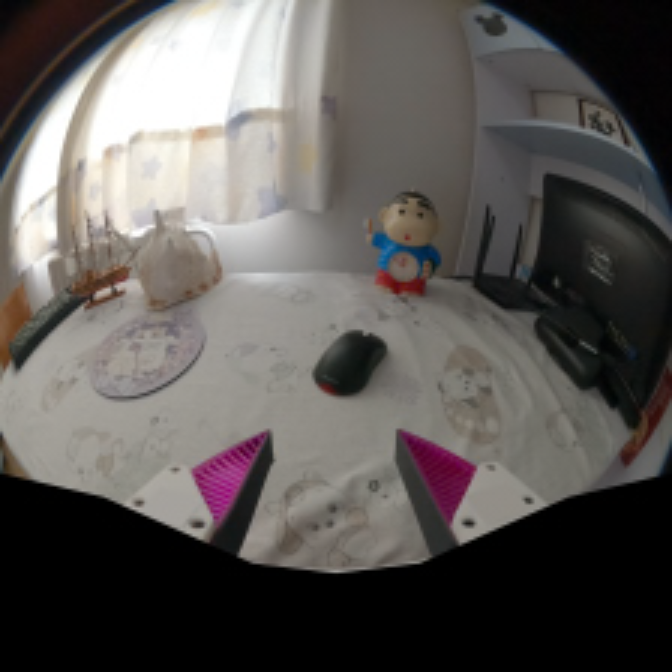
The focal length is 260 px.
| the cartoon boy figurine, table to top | 20.2 cm |
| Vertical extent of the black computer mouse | 2.7 cm |
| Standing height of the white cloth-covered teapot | 13.7 cm |
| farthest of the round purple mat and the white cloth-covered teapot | the white cloth-covered teapot |
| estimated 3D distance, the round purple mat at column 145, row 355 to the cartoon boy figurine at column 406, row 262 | 50.2 cm |
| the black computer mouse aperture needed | 6.1 cm |
